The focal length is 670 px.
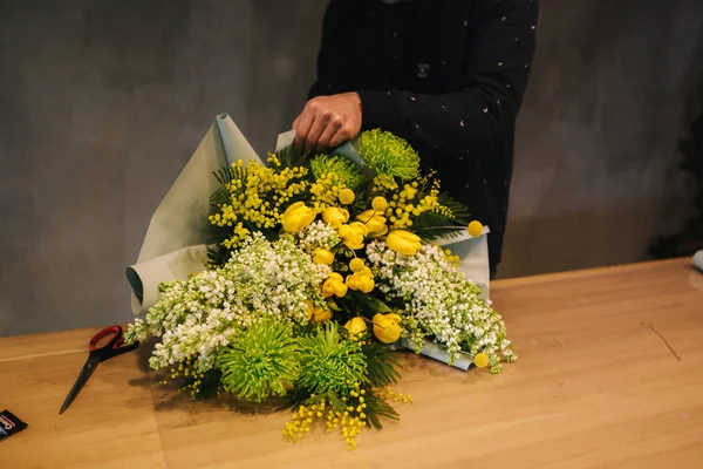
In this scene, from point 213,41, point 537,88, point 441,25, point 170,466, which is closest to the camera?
point 170,466

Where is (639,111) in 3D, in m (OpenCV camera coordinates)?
(1.14, -0.48, 2.65)

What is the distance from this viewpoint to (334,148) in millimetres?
1093

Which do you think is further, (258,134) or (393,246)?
(258,134)

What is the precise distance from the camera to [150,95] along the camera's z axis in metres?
1.97

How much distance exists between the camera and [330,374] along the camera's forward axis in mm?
901

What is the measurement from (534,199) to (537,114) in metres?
0.35

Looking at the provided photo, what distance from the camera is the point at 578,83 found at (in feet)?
8.24

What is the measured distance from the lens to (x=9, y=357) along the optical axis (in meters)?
1.03

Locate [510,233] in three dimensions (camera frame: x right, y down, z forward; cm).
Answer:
(64, 0, 268)

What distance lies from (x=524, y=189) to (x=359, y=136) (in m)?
1.65

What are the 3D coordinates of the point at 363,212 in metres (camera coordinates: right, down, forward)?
(0.02, -0.03, 1.05)

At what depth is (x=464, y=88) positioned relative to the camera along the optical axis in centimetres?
136

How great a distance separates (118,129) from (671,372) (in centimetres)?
159

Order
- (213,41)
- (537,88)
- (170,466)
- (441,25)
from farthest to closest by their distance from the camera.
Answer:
(537,88) > (213,41) > (441,25) > (170,466)

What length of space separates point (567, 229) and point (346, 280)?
200 cm

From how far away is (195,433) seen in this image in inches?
34.7

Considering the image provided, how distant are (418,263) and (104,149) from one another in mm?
1294

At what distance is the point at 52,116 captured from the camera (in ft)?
6.21

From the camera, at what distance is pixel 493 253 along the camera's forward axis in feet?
5.41

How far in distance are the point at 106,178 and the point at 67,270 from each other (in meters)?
0.32

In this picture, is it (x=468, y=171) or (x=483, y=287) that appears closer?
(x=483, y=287)
